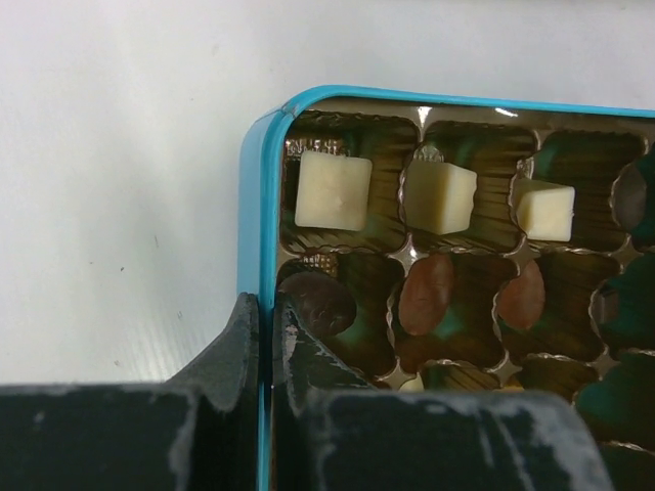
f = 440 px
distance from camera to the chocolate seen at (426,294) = 18 cm.
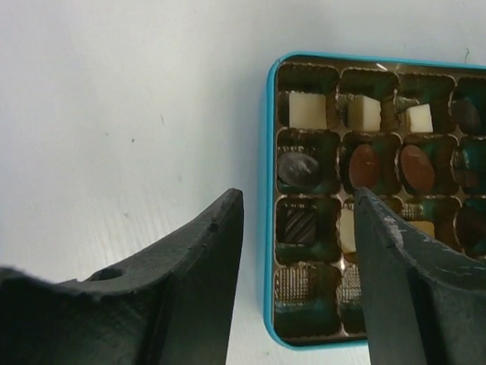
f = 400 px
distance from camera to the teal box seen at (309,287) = 27 cm.
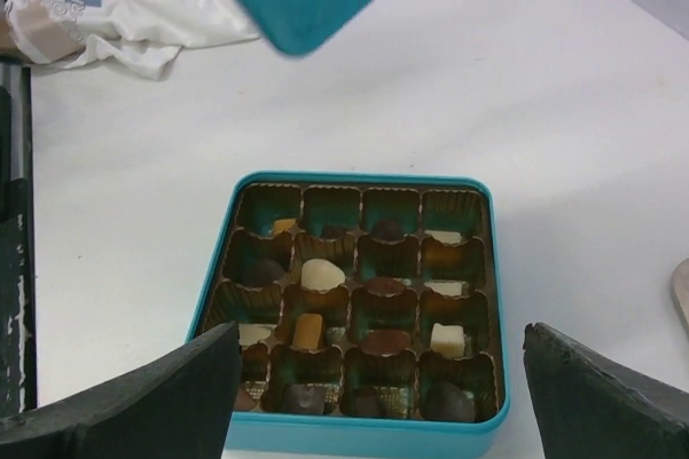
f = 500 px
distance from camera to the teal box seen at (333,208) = 36 cm.
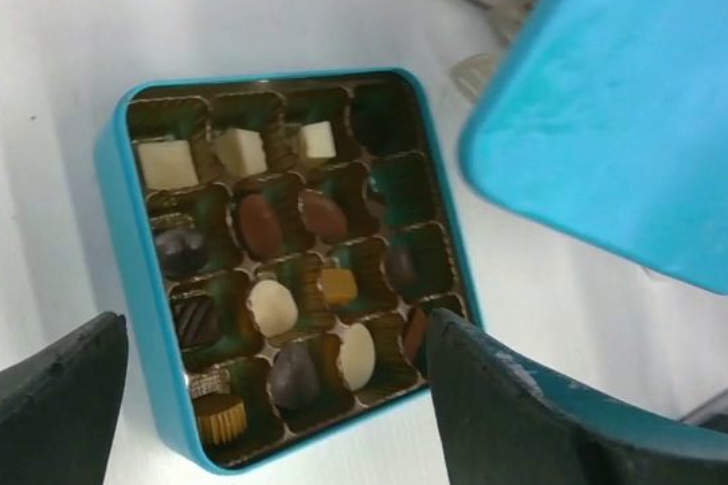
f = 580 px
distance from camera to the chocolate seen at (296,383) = 30 cm.
